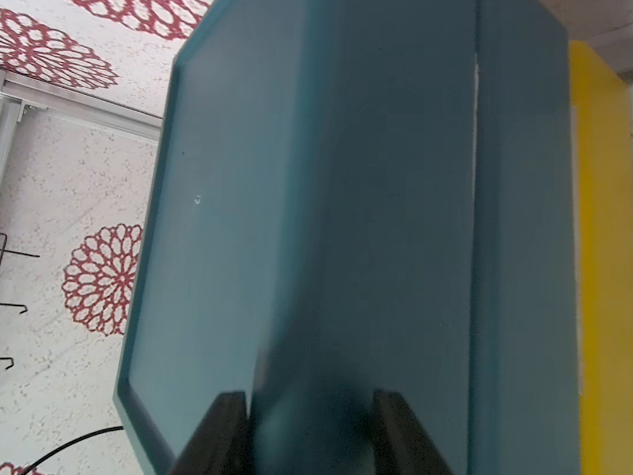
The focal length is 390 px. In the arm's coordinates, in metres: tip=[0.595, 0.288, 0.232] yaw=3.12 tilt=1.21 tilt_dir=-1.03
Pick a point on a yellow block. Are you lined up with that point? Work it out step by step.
Yellow block: at (612, 358)
Where the gripper would land if lowered vertically: (310, 417)
Error right in the image ≈ 0.012 m
Error up in the image ≈ 0.020 m
Image right, in the arm's axes = (cos(yaw), sin(yaw)) = (cos(3.12), sin(3.12)) = (-1.000, 0.022)
Image up, in the arm's axes = (-sin(yaw), cos(yaw)) = (-0.022, -1.000)
Move = error right × image right + error up × image up = 0.012 × (-1.000, 0.022) + 0.020 × (-0.022, -1.000) = (-0.012, -0.020) m
Goal = tip + move = (0.595, 0.288) + (-0.012, -0.020) = (0.583, 0.268) m
Length of the move = √((-0.012)² + (-0.020)²) = 0.023 m
Lined up (within 0.02 m)? 0.023 ≥ 0.02, so no
